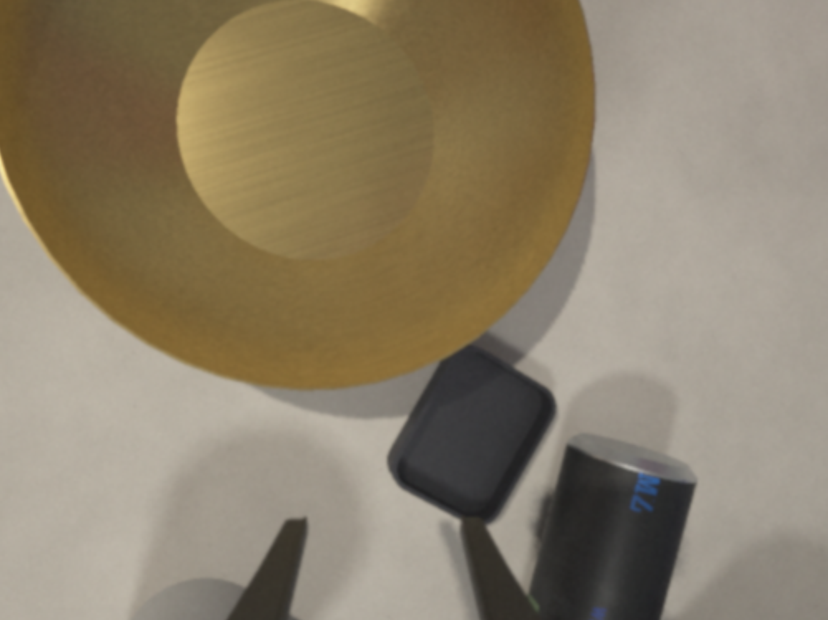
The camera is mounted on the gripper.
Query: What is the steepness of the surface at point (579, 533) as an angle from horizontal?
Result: approx. 60°
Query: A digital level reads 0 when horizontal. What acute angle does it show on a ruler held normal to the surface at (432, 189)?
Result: approx. 55°
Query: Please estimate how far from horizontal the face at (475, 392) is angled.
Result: approx. 0°
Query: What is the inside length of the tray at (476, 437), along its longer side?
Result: approx. 2.5 inches
